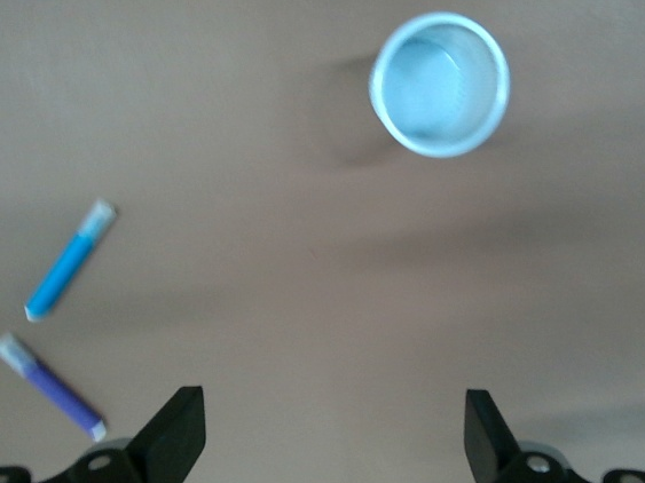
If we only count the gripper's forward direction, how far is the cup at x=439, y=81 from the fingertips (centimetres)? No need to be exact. 24 cm
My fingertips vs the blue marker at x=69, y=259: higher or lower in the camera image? lower
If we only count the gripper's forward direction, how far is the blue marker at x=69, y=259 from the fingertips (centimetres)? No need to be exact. 24 cm
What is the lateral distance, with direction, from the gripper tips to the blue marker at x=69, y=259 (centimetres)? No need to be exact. left by 26 cm
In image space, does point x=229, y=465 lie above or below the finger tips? below
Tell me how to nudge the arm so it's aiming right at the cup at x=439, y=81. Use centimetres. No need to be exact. right by 7 cm, up by 17 cm
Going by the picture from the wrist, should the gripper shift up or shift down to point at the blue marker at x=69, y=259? up
